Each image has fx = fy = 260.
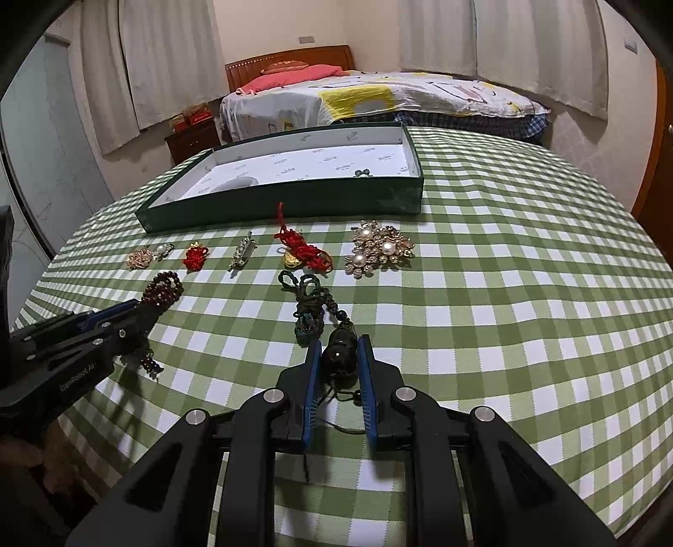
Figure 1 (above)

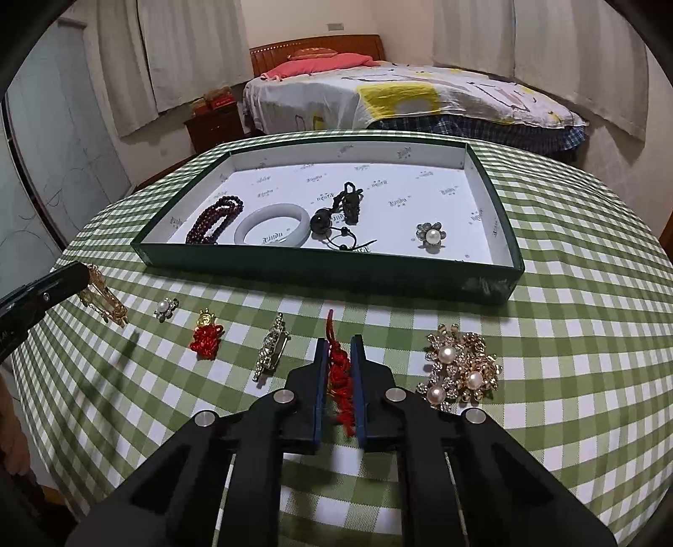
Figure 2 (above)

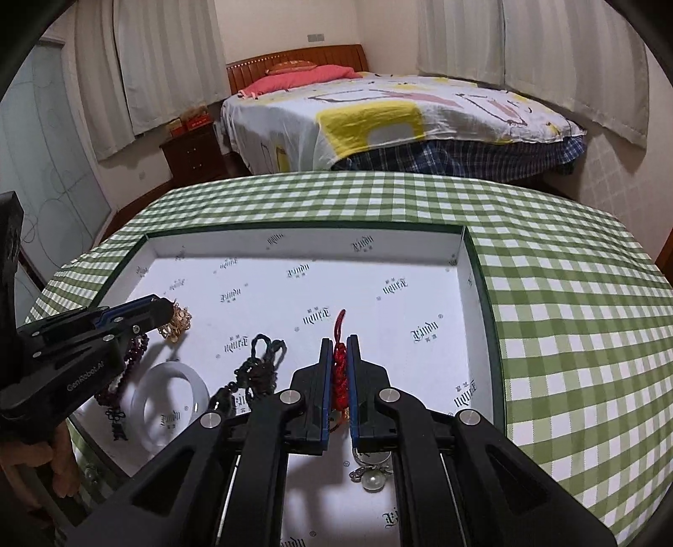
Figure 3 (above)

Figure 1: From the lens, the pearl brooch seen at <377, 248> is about 0.170 meters away.
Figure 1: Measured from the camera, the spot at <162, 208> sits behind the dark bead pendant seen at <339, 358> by 0.123 meters.
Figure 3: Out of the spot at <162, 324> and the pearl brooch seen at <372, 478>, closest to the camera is the pearl brooch seen at <372, 478>.
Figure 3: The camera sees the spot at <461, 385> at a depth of 0.127 meters.
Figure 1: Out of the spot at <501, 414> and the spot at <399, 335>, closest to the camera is the spot at <501, 414>.
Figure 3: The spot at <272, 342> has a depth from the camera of 0.157 meters.
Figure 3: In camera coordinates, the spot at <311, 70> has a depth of 1.530 meters.
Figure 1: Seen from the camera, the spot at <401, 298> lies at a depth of 0.152 meters.
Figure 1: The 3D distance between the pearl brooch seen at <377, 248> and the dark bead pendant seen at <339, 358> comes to 0.087 meters.
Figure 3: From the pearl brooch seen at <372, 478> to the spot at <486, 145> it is 0.727 meters.
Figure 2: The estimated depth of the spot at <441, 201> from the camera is 0.227 meters.
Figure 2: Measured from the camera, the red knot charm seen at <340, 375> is 0.115 meters away.
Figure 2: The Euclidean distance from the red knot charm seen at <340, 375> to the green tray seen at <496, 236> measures 0.150 meters.
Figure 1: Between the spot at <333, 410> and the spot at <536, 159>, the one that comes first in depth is the spot at <333, 410>.
